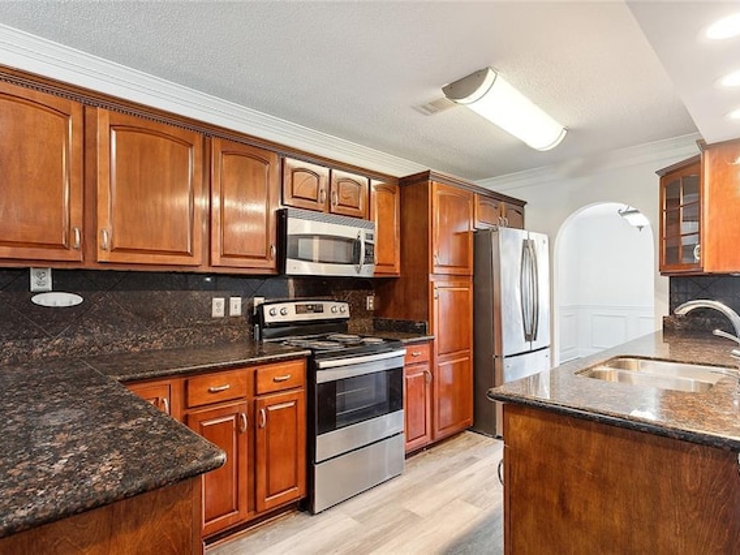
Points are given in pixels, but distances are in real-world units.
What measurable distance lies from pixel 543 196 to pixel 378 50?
9.05 feet

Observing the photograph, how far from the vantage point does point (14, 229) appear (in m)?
1.70

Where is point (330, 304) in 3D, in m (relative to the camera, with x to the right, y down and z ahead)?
(-0.31, 0.21, 3.17)

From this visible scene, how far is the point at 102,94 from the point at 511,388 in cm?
222

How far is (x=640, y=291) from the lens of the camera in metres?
6.12

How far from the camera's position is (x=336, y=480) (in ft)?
7.92

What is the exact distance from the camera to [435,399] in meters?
3.22

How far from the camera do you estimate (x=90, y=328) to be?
2.12 metres

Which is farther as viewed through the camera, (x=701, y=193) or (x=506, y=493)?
(x=701, y=193)

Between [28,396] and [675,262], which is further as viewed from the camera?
[675,262]

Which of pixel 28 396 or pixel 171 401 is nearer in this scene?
pixel 28 396

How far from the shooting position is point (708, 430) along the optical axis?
1077mm

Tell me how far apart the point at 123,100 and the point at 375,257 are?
1.88m

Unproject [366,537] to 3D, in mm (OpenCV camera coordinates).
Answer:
(-18, 1333, 2125)

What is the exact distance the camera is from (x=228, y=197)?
2.37m

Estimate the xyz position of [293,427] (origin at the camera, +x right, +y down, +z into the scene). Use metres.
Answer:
(-0.42, 0.83, 2.29)

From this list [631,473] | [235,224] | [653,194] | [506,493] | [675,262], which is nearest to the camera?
[631,473]

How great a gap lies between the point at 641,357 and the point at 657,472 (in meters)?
1.11

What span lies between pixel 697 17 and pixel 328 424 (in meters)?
2.31

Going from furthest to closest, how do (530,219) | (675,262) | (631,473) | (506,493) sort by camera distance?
(530,219)
(675,262)
(506,493)
(631,473)

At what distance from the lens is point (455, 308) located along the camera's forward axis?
341cm

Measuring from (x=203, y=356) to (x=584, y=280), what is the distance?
6.23 meters

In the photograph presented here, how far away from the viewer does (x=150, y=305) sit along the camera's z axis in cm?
233
